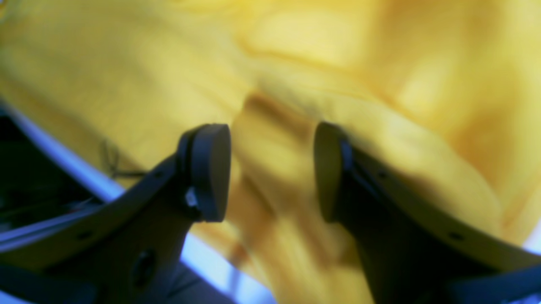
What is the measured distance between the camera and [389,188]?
6.9 cm

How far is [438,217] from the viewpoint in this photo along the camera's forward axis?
5.8 centimetres

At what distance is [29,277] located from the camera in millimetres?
40
